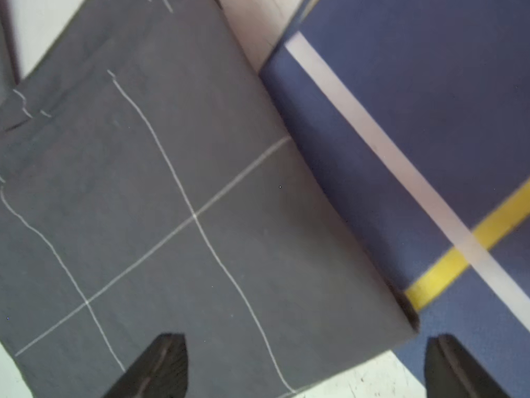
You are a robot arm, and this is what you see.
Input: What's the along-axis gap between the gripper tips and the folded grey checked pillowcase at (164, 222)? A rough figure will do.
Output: 0.09 metres
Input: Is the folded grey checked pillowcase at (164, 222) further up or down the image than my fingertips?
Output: Up
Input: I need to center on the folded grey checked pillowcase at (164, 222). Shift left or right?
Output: Left
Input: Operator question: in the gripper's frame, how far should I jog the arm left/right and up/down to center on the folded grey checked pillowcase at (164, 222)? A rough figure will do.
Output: Left 0.08 metres, then down 0.02 metres
